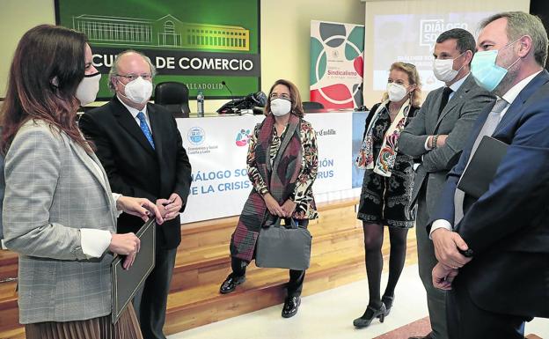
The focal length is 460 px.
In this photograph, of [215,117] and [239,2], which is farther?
[239,2]

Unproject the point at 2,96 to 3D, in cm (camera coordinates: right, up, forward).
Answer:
(-319, 86, 538)

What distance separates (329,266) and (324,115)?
138 centimetres

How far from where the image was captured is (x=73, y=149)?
125 cm

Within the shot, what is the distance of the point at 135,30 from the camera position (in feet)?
19.5

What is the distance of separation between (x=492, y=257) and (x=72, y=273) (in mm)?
1188

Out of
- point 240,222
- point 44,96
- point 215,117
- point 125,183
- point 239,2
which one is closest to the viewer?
point 44,96

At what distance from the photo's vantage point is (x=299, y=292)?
9.98 ft

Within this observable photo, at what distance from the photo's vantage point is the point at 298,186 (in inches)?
110

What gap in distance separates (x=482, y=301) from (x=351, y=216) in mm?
2810

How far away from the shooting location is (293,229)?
273 centimetres

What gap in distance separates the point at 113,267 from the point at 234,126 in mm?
2582

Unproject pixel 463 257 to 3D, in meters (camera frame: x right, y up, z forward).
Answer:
(0.56, -0.26, 1.36)

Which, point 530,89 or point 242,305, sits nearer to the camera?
point 530,89

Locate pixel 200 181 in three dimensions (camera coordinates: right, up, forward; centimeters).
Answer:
(-57, -9, 354)

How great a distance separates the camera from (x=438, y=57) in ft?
7.25

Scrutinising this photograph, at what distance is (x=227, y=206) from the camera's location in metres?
3.72

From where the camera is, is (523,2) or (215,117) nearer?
(215,117)

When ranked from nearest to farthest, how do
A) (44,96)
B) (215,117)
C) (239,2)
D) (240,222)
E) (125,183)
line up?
(44,96)
(125,183)
(240,222)
(215,117)
(239,2)

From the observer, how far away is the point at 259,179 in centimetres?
282

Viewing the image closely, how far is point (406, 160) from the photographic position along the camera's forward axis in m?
2.70

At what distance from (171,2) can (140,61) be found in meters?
4.37

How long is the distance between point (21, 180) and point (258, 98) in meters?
3.51
